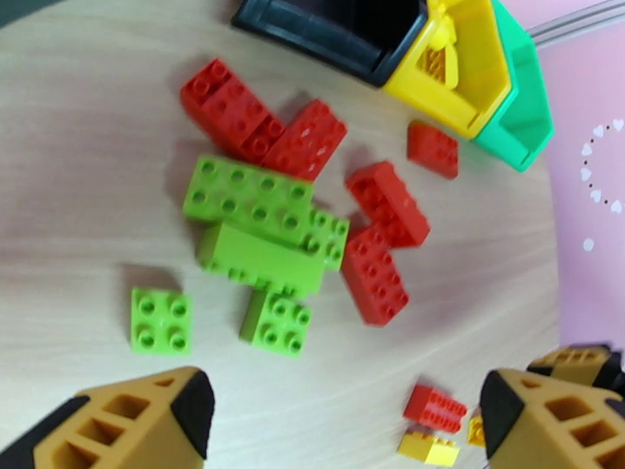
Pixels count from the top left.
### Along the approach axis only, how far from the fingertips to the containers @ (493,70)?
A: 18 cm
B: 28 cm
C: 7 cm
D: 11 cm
B: 28 cm

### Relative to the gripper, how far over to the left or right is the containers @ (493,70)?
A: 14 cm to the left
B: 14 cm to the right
B: 14 cm to the right

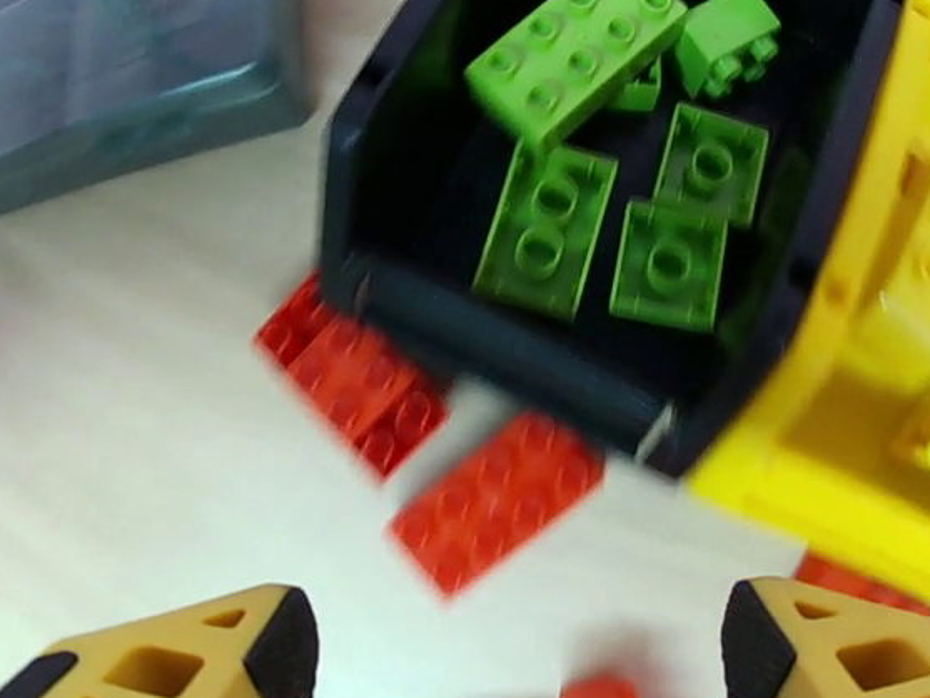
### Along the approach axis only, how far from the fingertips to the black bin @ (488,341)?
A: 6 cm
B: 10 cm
B: 10 cm

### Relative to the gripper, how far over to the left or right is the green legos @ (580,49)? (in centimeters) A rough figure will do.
2 cm to the right

